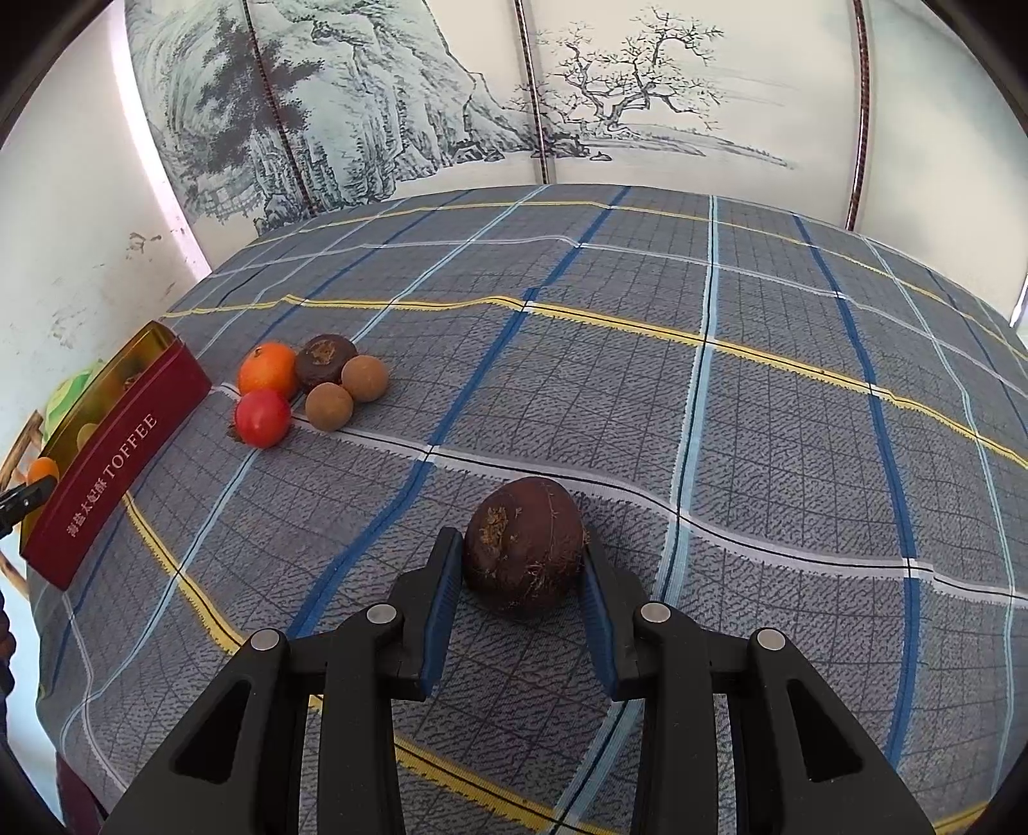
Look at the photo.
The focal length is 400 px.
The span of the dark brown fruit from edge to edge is 3.4 centimeters.
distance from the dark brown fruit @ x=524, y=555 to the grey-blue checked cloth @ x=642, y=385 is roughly 10.7 centimeters
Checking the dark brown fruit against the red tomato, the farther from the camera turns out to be the red tomato.
